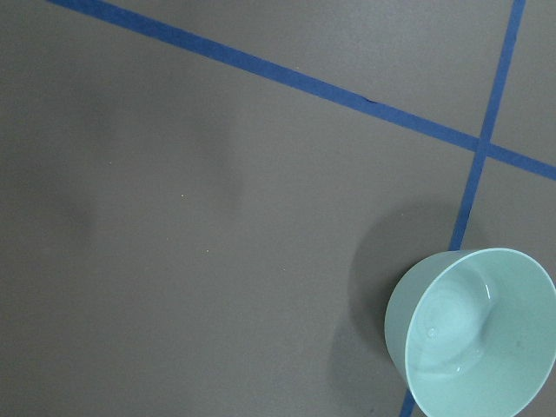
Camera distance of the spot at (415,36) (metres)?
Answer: 0.270 metres.
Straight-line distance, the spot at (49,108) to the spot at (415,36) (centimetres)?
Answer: 23.1 centimetres.
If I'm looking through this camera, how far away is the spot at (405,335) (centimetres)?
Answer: 24.3 centimetres.
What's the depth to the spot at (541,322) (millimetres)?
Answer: 280 millimetres.
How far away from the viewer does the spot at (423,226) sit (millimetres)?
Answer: 288 millimetres.
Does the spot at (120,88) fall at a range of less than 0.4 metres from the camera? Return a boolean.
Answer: True
